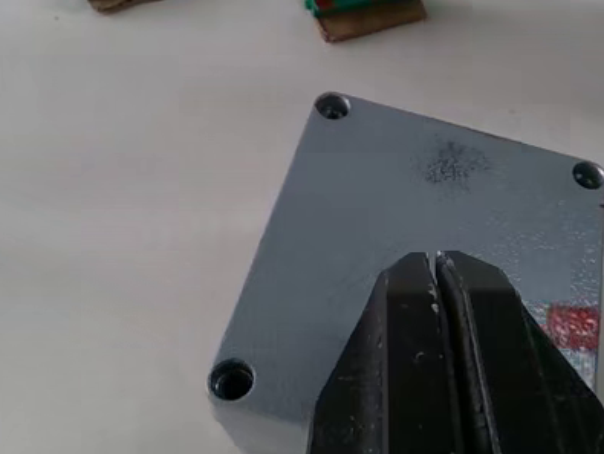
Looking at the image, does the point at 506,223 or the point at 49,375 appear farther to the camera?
the point at 49,375

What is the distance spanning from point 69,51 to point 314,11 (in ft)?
0.291

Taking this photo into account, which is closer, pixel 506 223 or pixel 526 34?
pixel 506 223

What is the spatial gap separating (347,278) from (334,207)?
0.055 feet

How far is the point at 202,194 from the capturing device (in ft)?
0.638

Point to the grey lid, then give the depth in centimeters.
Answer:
(398, 204), 12.8 centimeters

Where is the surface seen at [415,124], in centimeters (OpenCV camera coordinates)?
(2.7, -2.4, 13.9)

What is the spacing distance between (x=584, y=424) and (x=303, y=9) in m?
0.206

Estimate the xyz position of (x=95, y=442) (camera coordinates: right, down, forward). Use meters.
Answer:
(-0.052, 0.054, 0.158)

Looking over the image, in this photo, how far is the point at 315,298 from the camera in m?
0.118

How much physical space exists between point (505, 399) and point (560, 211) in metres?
0.080

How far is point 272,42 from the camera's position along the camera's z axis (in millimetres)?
227

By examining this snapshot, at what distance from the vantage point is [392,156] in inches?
5.29

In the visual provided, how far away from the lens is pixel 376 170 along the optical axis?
0.133 m

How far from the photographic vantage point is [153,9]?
23.3cm

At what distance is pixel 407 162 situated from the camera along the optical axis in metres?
0.134

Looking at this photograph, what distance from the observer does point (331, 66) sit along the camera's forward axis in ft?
0.727

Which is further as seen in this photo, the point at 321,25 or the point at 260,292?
the point at 321,25
